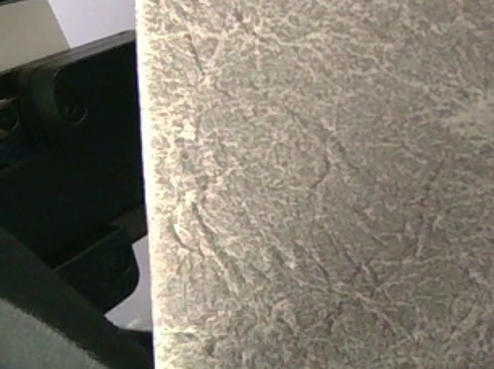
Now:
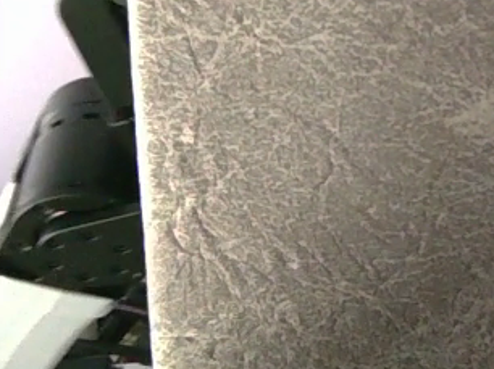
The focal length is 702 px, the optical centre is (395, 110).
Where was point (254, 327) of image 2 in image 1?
moved
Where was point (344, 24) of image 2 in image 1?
moved
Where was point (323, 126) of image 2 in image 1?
moved
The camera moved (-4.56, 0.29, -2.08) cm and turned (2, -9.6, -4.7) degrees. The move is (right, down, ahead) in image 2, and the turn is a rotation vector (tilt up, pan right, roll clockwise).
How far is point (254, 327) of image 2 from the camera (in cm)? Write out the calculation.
In image 1: it moved, so can't triangulate
Depth by eye ~ 8.2 cm
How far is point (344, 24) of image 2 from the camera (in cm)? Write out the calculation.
In image 1: it moved, so can't triangulate
Depth by eye ~ 7.4 cm
